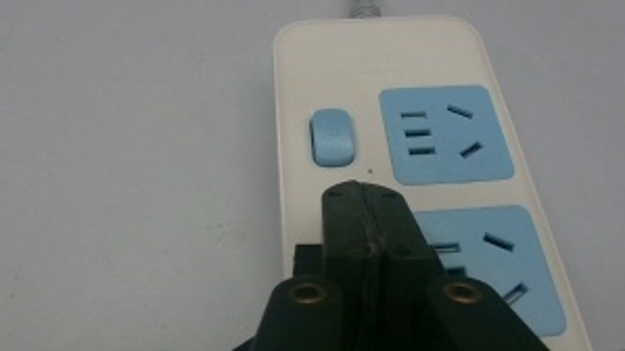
[request] Before I do anything, I need to know how wide the blue switch is. In cm, please.
[reply] 1.2 centimeters
[request] Camera-to-blue switch range, in cm?
[reply] 12.7 centimeters
